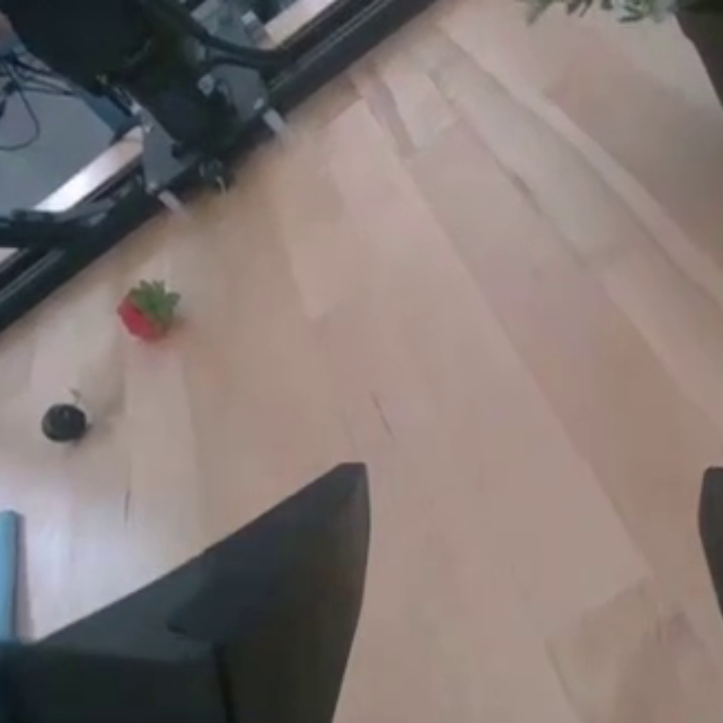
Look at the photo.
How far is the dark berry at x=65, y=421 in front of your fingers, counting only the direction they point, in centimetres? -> The dark berry at x=65, y=421 lies ahead of the gripper tips, along the gripper axis, by 33 centimetres.
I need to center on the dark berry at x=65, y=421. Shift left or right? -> With respect to the fingers, the dark berry at x=65, y=421 is located on the left.
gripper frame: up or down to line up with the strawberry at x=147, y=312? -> For pointing at the strawberry at x=147, y=312, the required vertical shift in gripper coordinates is down.
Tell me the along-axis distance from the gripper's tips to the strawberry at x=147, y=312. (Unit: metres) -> The forward distance from the fingertips along the approach axis to the strawberry at x=147, y=312 is 0.37 metres.
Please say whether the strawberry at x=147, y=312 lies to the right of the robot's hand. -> no
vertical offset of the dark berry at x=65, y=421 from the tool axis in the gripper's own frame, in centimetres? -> The TCP, moving up or down in the end effector's frame to center on the dark berry at x=65, y=421, needs to go 12 centimetres down.
